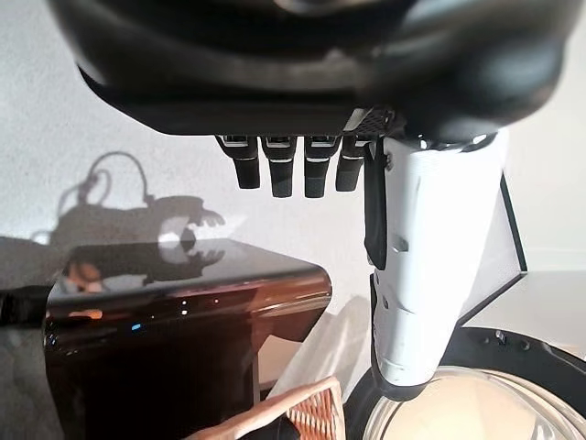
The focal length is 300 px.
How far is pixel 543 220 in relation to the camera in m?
1.372

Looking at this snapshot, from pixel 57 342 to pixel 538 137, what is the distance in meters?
1.722

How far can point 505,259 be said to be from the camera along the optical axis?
1421 mm

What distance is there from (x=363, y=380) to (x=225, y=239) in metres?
0.400

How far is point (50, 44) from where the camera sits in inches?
21.66

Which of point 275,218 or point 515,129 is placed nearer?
point 275,218

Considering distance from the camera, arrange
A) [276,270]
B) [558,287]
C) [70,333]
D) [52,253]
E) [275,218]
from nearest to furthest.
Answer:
[70,333] < [276,270] < [52,253] < [275,218] < [558,287]

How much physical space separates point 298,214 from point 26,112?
0.585 metres

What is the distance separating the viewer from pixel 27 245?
0.492m

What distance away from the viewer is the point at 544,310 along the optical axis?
106.0 cm

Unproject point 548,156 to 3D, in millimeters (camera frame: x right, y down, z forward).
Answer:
(1116, -260, 1299)

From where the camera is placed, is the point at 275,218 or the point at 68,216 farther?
the point at 275,218

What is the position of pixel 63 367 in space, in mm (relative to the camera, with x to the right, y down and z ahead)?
(-177, 114, 217)

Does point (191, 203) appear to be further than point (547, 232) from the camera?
No

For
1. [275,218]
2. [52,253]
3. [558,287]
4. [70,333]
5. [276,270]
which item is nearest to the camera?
[70,333]

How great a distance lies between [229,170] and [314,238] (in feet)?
0.971

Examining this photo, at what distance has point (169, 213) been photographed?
0.621 meters

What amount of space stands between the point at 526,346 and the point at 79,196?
0.764 meters

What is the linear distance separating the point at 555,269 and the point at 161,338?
1761mm

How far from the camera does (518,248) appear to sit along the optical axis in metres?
1.480

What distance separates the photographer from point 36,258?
0.495 m

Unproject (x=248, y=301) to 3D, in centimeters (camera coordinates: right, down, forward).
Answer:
(-5.3, 9.0, 30.3)

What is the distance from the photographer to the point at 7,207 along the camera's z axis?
48.7 centimetres
